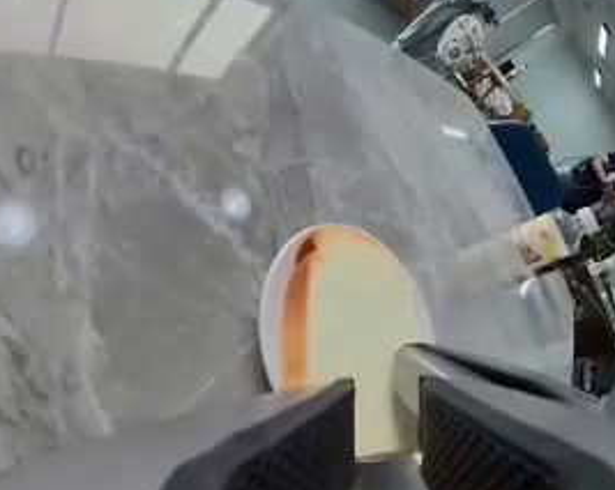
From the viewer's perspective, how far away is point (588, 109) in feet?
11.24

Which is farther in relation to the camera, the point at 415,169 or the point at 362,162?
the point at 415,169

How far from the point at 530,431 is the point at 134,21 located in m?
0.29

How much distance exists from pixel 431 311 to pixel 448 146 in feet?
1.06

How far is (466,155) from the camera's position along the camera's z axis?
1.808 feet

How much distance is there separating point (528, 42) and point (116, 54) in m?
5.35

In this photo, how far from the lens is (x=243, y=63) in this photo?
25.9 centimetres

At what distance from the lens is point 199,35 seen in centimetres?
23.8

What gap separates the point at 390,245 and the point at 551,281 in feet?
1.92

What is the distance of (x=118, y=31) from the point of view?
19.2 cm

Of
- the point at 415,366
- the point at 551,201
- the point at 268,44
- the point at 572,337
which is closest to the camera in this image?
the point at 415,366

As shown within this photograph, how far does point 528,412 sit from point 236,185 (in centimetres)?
19.1

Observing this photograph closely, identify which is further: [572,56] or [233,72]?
[572,56]

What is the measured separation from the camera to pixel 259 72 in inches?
10.51

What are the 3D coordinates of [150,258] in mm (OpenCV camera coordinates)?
(-75, 7, 167)

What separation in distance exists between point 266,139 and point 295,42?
0.15 meters

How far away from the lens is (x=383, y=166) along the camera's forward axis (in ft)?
1.12

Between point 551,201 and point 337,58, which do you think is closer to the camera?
point 337,58

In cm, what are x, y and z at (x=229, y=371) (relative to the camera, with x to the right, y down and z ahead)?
(-3.9, 6.2, 17.0)

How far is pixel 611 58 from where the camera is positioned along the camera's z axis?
3051 millimetres

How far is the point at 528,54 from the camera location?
3.69 metres

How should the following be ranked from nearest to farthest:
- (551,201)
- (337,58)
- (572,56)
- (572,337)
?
(337,58) → (572,337) → (551,201) → (572,56)

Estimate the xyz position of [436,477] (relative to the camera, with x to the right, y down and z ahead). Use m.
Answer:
(0.039, 0.078, 0.099)
